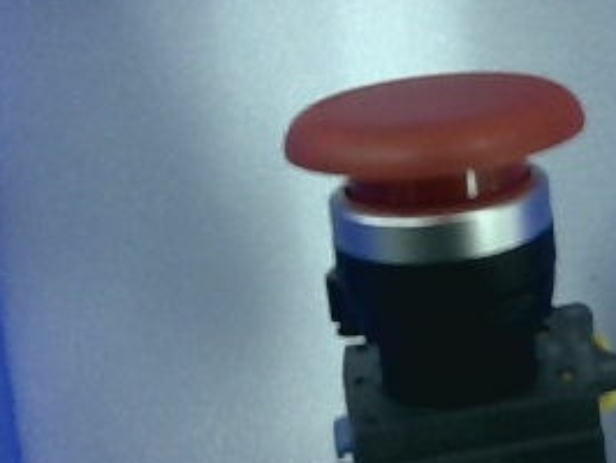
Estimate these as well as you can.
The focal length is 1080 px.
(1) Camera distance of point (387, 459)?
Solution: It's 142 mm away.
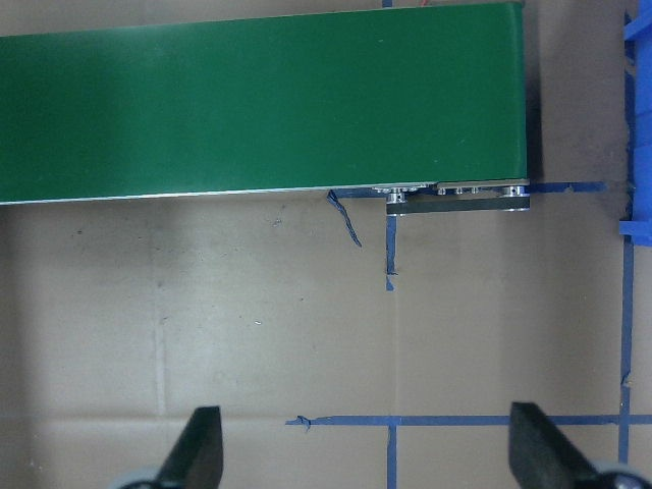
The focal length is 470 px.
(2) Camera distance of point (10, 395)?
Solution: It's 520 mm away.
